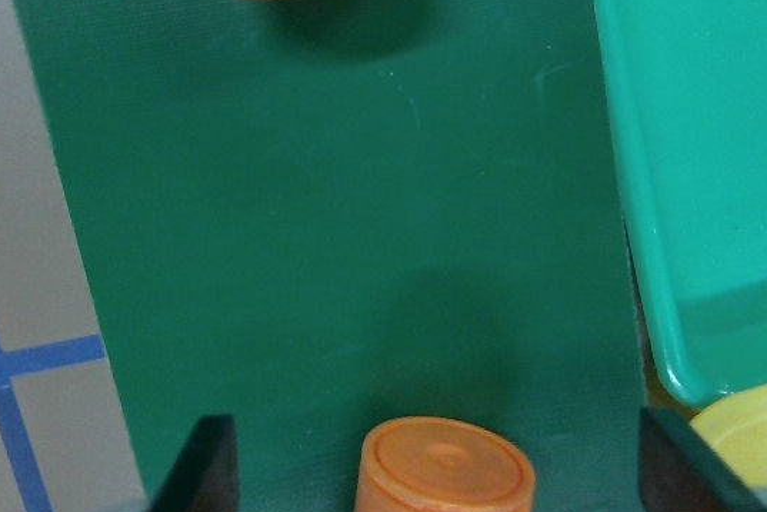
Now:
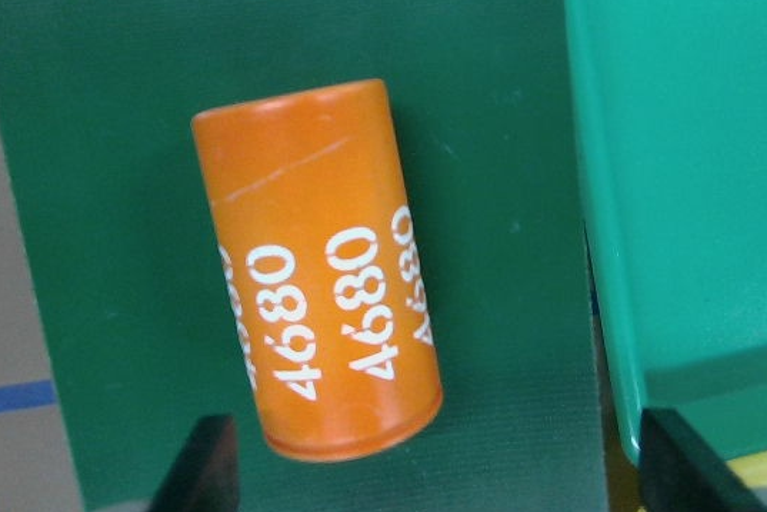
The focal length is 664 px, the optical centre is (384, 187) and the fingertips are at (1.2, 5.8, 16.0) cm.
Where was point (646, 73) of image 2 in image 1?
[663, 1]
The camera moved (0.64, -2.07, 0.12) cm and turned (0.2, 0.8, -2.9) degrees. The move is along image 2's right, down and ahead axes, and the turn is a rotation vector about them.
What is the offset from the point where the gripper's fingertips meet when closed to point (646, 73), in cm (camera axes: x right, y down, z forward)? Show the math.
In image 1: (663, 1)
Lens distortion: small
Corrected for the turn = (663, 1) rotated by (-0.2, -0.8, 2.9) degrees = (661, 19)
Disparity in y = 19 - 73 = -54 px
Pixels from centre = 19 - 187 = -168 px
Depth = (focal length * move down - pixels from centre * move ahead) / disparity = (664 * (-2.07) - (-168) * 0.12) / (-54) = (-1374.48 - (-20.16)) / (-54) = -1354.32 / (-54) = 25.1 cm
Right of the camera = (x - centre x) * depth / focal length = (646 - 384) * 25.1 / 664 = 9.9 cm
Down from the camera = (y - centre y) * depth / focal length = (73 - 187) * 25.1 / 664 = -4.3 cm
Offset = (right, down, depth) - fingertips = (9.9, -4.3, 25.1) - (1.2, 5.8, 16.0) = (8.7, -10.1, 9.1) cm
Between the fingers? no
